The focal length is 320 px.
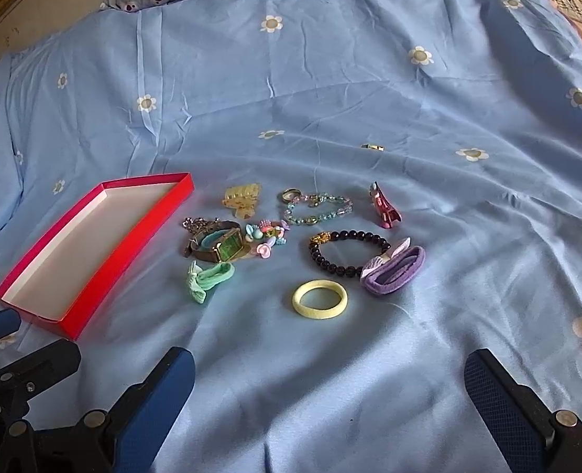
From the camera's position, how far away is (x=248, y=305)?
0.763 feet

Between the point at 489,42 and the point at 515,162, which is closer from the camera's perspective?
the point at 515,162

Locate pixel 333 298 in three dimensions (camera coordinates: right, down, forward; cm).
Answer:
(3.0, 4.3, 22.3)

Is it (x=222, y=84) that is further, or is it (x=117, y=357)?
(x=222, y=84)

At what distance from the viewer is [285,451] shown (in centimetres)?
14.3

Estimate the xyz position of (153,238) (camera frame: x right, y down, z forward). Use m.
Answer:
(-0.170, 0.001, 0.372)

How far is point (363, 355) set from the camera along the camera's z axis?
0.567ft

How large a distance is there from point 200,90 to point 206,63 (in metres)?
0.065

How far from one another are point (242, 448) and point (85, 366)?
15.5cm

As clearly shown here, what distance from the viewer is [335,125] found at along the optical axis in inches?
20.60

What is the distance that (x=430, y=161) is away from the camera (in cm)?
36.2

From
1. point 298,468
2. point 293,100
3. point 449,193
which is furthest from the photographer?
point 293,100

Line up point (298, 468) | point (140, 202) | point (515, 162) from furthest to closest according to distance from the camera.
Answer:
point (140, 202), point (515, 162), point (298, 468)

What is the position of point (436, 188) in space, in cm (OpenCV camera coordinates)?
(15.3, -5.3, 31.6)

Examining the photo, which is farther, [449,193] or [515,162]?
[515,162]

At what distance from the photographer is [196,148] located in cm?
58.4

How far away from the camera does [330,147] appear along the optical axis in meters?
0.438

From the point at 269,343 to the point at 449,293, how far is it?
12.6cm

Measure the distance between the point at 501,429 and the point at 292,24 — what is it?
0.737 meters

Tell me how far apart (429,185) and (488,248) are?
0.116m

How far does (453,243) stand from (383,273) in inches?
2.86

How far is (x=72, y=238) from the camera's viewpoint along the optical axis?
1.387ft

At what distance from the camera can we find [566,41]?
0.380 m
